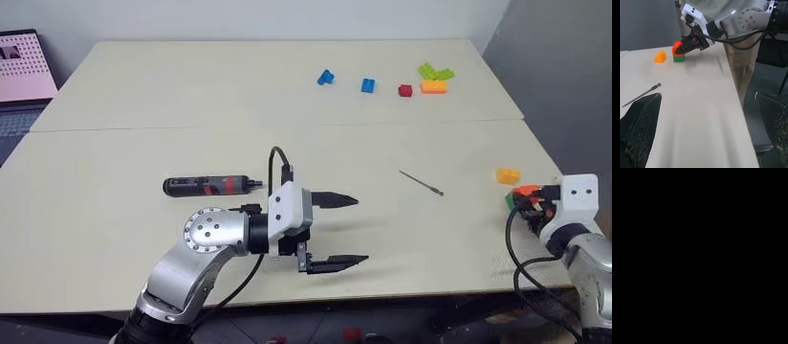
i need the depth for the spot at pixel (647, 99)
0.081 meters.
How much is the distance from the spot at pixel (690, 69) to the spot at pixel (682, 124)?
I get 0.185 meters.
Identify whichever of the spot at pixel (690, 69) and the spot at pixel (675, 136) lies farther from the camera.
The spot at pixel (690, 69) is more distant.
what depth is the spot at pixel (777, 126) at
About 0.078 meters from the camera.
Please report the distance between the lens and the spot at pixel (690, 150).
Roughly 0.197 meters from the viewpoint.
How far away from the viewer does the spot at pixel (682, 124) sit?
About 0.236 meters.
